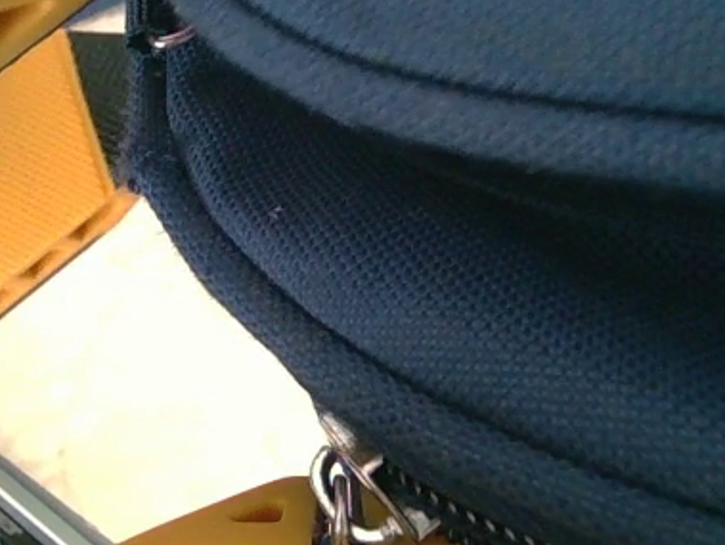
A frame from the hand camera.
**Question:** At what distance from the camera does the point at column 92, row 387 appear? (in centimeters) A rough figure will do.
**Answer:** 30cm

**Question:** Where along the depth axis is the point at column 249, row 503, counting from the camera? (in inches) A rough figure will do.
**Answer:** 3in

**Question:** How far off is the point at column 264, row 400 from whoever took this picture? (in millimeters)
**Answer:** 245mm

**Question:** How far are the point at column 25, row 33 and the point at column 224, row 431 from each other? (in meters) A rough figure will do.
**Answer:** 0.22m

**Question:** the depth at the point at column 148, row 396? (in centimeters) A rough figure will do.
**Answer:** 28cm

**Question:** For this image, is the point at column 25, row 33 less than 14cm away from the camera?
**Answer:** Yes

